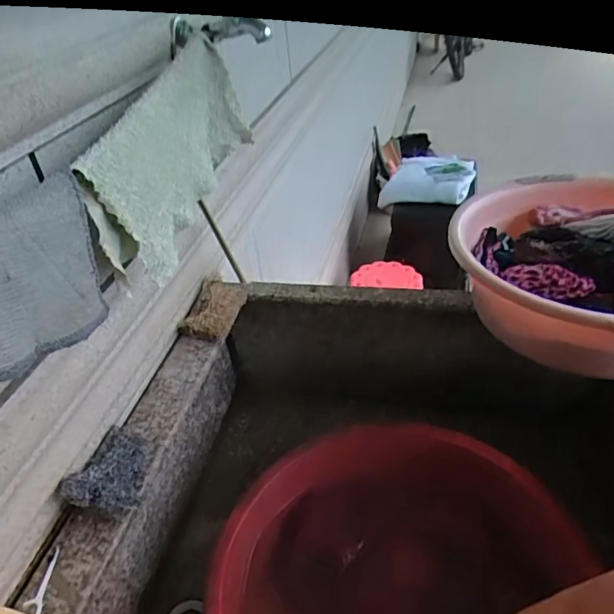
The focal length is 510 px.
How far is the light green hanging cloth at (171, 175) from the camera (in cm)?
52.4
